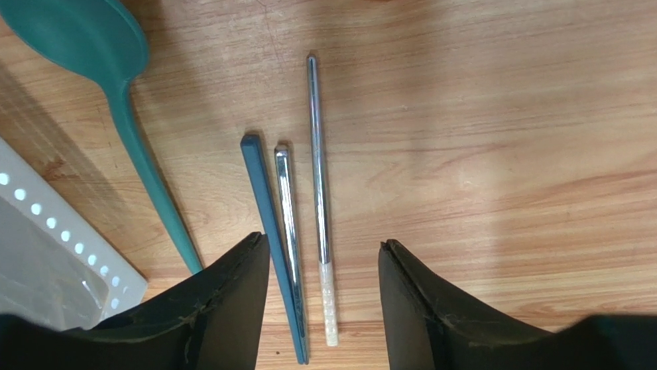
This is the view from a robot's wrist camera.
1. What depth does the camera see the teal spoon located at x=75, y=28 at? Give it in millimeters.
About 130 millimeters.
2. Pixel x=515, y=58 vs pixel x=190, y=369: how much deeper into the scene is the first? Give it in millimeters.
About 69 millimeters.
3. Nearer to camera: pixel x=266, y=116, or pixel x=653, y=254?
Pixel x=266, y=116.
4. What's the distance from my viewpoint to pixel x=111, y=166? Give it in millimeters.
About 183 millimeters.
5. If I'm looking through this camera, how far away is pixel x=551, y=50? Give it in millimeters.
About 132 millimeters.
6. please estimate depth for pixel x=8, y=28
Give it in millimeters.
About 143 millimeters.
